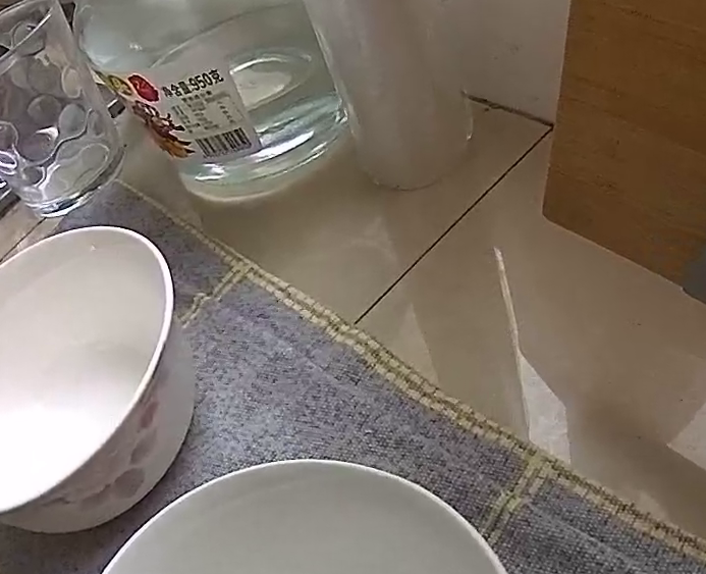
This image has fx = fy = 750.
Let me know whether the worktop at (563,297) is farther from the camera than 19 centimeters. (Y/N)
Y
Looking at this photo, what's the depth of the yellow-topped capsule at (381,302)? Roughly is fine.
not found
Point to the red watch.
no red watch in view
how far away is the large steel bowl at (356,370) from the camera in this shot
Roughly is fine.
not in frame
